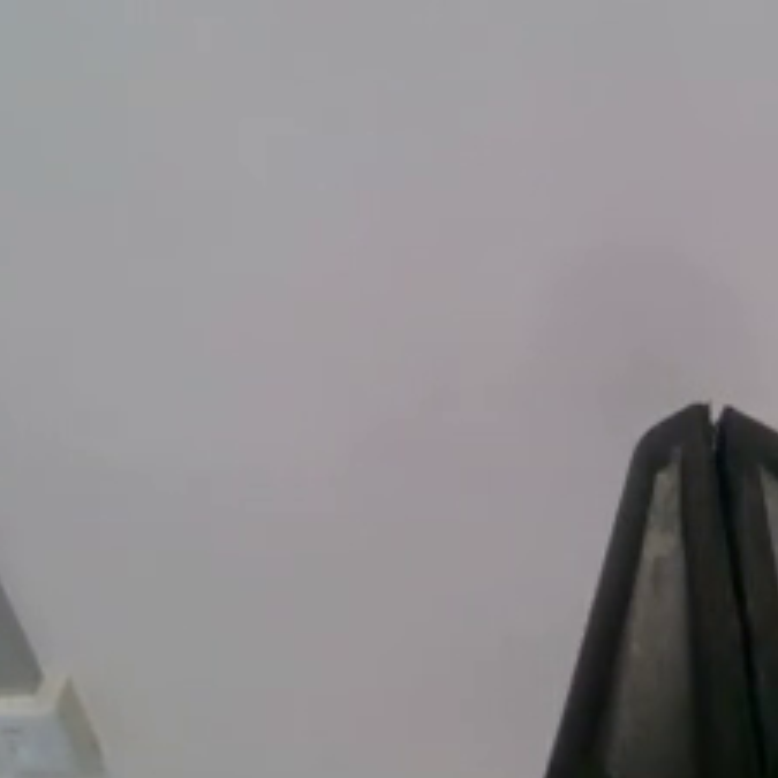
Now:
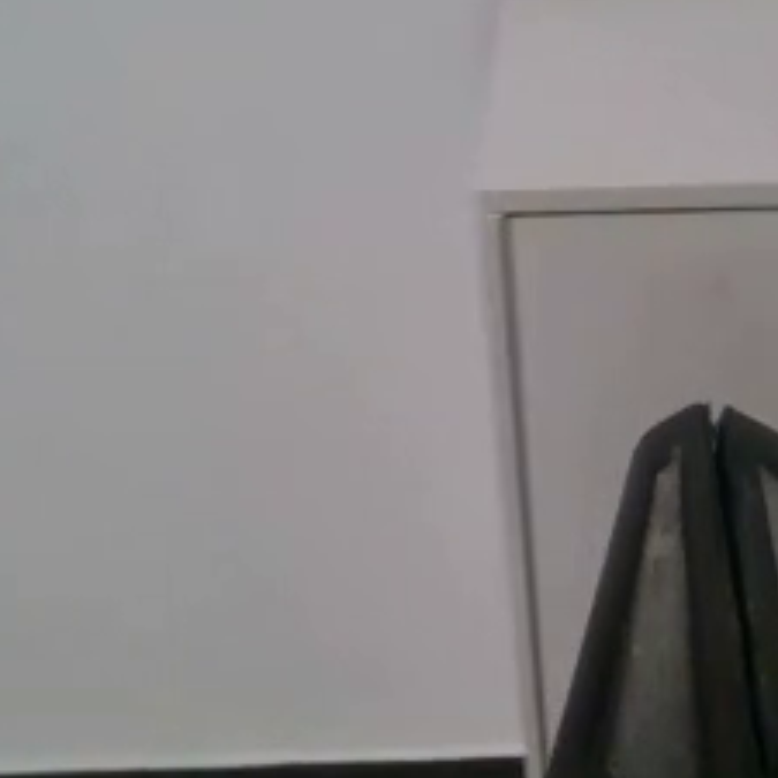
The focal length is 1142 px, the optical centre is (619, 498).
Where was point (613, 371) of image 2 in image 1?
out of view
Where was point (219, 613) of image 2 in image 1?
[446, 703]
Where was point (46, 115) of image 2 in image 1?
[338, 178]
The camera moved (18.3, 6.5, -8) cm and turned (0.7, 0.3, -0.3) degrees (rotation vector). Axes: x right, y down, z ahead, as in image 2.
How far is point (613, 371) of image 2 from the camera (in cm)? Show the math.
In image 1: out of view, so can't triangulate
Estimated depth ≈ 45.0 cm
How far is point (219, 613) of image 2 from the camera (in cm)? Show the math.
In image 1: (446, 703)
Lens distortion: small
With the camera's turn undone = (446, 703) rotated by (-0.7, -0.3, 0.3) degrees = (438, 717)
Shift in x = 438 - 219 = 219 px
Pixels from centre = 438 - 619 = -181 px
Depth = (focal length × move right - pixels from centre × move ahead) / shift = (1142 × 18.3 - (-181) × (-8)) / 219 = (20898.6 - 1448) / 219 = 19450.6 / 219 = 88.8 cm
